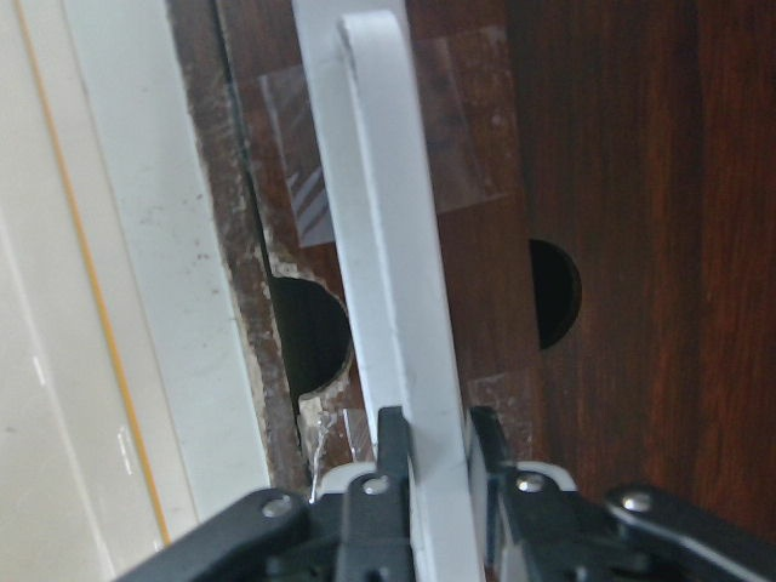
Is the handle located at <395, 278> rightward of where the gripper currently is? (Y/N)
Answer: N
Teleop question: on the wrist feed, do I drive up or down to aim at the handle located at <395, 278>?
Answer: Up
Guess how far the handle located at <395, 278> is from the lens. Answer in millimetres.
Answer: 134 millimetres
